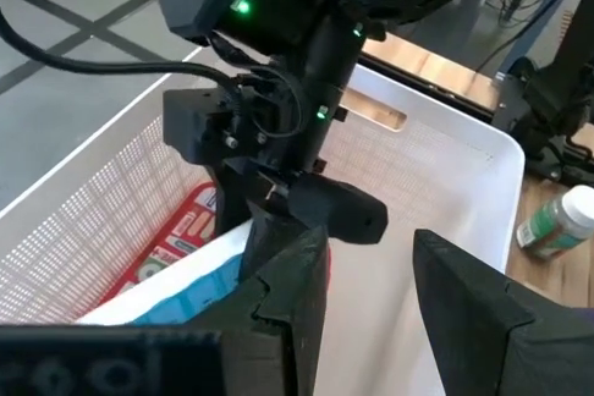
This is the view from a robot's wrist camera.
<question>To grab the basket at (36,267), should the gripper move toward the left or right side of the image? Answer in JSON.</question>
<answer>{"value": "left"}</answer>
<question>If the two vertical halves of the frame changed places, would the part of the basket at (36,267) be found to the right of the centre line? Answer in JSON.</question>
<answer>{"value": "yes"}</answer>
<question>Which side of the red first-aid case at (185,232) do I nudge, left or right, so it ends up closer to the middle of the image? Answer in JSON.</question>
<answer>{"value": "left"}</answer>
